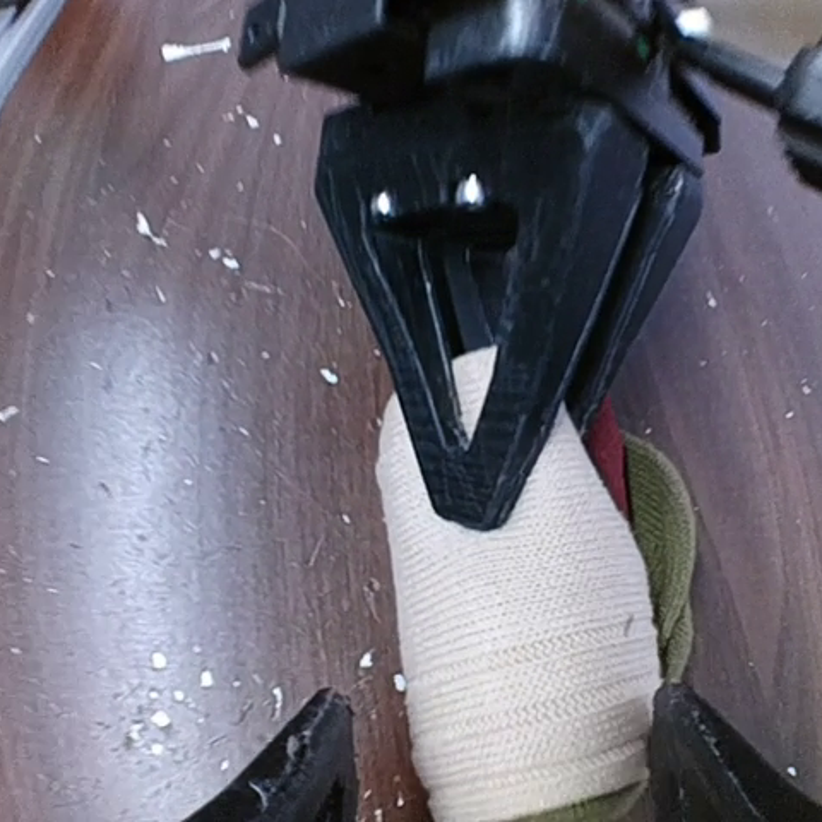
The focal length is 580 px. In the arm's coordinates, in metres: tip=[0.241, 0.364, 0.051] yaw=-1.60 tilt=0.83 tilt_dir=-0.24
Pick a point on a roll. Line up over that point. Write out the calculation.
Roll: pixel (523, 636)
Spot straight below the gripper: (503, 719)
Offset right in the image ≈ 0.004 m
Offset up in the image ≈ 0.015 m
Image right, in the arm's axes = (cos(yaw), sin(yaw)) = (cos(-1.60), sin(-1.60)) = (-0.029, -1.000)
Image up, in the arm's axes = (-sin(yaw), cos(yaw)) = (1.000, -0.029)
Move = offset right × image right + offset up × image up = 0.004 × (-0.029, -1.000) + 0.015 × (1.000, -0.029) = (0.015, -0.004) m
Goal = tip + move = (0.241, 0.364) + (0.015, -0.004) = (0.256, 0.360) m
Length of the move = √(0.015² + (-0.004)²) = 0.016 m
Lined up before moving (within 0.02 m)? 0.016 < 0.02, so yes
